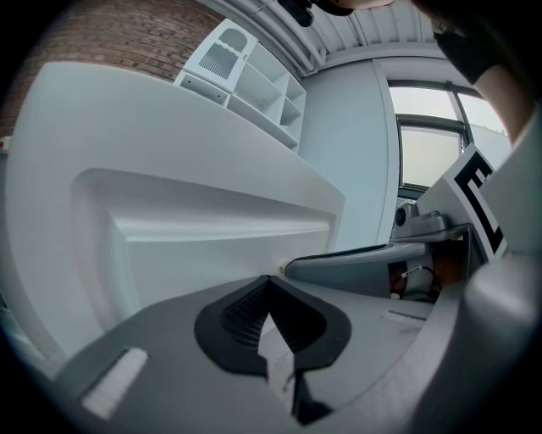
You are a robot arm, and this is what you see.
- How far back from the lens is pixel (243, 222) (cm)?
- Around 11.1 cm.
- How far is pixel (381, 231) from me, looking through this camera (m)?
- Around 0.855 m.
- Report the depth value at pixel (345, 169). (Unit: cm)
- Around 107.2 cm.
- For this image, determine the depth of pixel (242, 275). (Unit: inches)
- Around 4.2 in.
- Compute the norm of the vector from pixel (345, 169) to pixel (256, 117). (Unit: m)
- Around 0.902 m.
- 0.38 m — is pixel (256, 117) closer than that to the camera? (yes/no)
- No.
